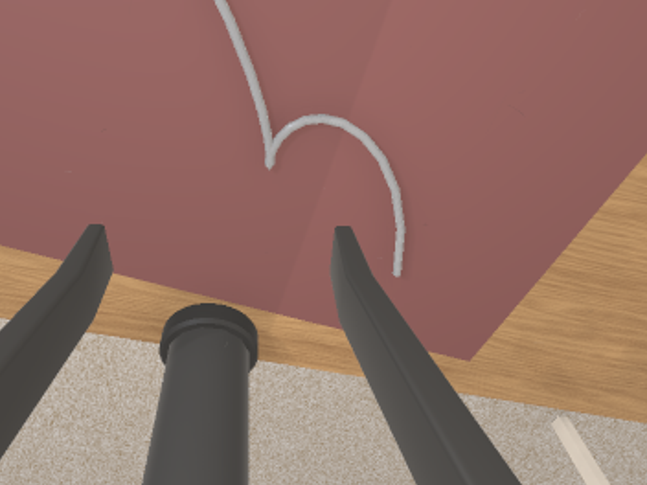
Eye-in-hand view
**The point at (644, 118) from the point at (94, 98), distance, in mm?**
381 millimetres.

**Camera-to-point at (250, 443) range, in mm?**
1801 millimetres.

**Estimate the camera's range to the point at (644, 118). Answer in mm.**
351 millimetres.

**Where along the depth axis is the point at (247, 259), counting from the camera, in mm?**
385 millimetres.

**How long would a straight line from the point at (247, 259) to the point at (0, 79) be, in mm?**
227 millimetres.

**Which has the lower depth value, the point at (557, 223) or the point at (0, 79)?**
The point at (0, 79).

